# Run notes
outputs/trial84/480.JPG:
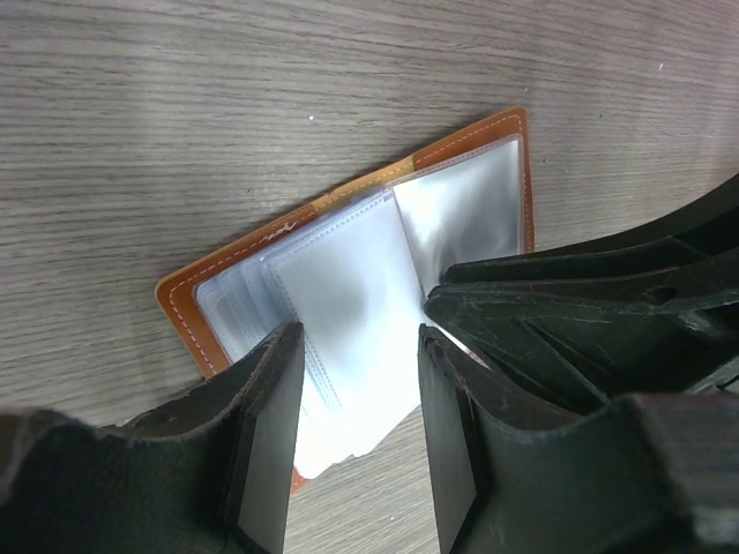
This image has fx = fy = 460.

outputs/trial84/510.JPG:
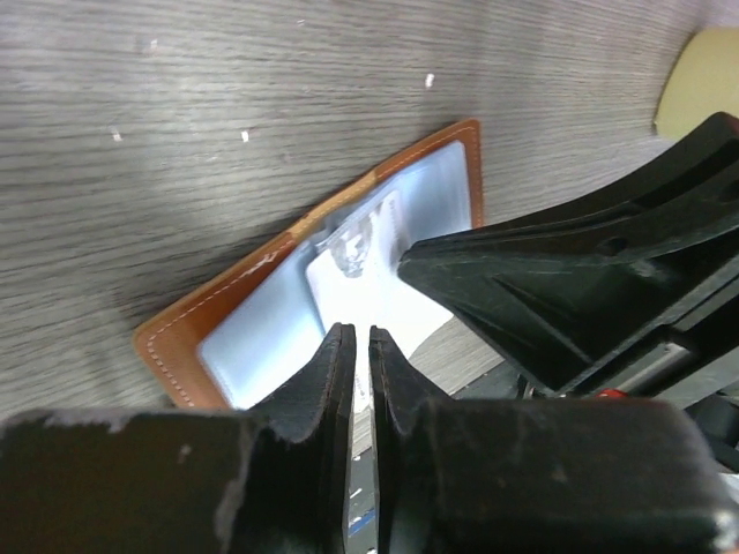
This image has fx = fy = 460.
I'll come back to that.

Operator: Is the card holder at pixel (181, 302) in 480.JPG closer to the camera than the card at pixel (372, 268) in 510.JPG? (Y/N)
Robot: Y
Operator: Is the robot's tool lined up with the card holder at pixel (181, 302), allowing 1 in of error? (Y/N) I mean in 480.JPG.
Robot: N
